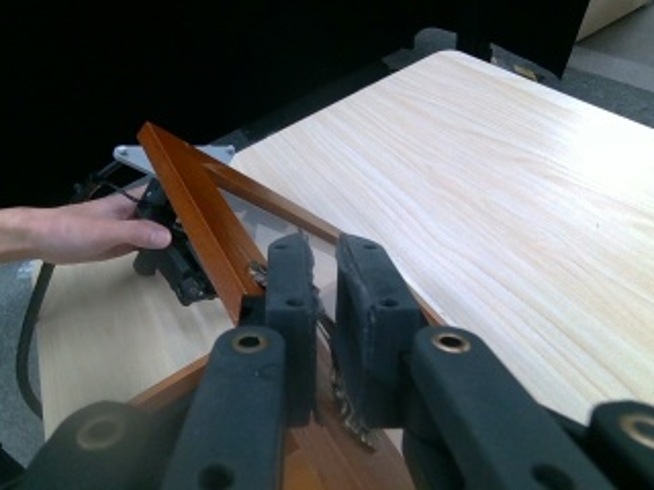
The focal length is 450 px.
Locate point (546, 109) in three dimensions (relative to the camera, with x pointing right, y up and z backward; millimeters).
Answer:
(231, 144, -494)

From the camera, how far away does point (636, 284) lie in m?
0.34

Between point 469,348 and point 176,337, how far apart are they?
351 mm

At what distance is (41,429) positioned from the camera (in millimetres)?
1080

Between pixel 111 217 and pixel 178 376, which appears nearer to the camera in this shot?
pixel 178 376

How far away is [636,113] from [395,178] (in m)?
1.34

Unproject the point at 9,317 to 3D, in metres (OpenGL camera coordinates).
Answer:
(-1.045, -0.240, -1.360)

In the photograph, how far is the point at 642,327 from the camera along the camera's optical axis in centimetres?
32.0

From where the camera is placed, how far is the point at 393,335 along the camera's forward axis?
0.08 m

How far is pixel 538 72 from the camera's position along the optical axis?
1518mm

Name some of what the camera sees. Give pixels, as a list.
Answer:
- box lid (193, 209)

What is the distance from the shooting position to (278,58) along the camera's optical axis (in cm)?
102.8

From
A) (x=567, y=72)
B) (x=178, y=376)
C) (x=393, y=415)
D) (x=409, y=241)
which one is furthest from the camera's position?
(x=567, y=72)

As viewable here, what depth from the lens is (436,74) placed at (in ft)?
1.90

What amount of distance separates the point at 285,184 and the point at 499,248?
0.748 ft

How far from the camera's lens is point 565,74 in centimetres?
163.0

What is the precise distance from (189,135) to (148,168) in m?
0.75

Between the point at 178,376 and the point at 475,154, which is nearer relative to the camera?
the point at 178,376
